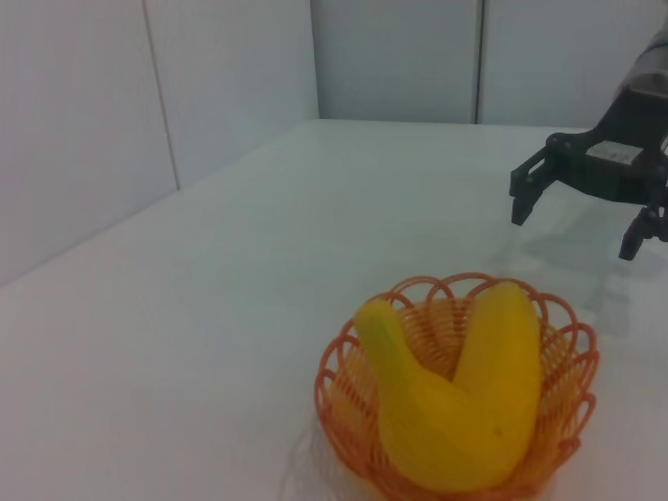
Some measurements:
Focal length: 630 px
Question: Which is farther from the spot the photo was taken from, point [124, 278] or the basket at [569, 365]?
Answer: Point [124, 278].

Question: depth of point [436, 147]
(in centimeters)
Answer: 79.3 cm.

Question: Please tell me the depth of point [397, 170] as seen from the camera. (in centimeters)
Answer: 72.3 cm.

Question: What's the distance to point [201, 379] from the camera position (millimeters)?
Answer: 390 mm.

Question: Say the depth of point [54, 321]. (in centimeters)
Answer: 46.6 cm.

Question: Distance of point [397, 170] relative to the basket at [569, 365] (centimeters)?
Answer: 42.0 cm.

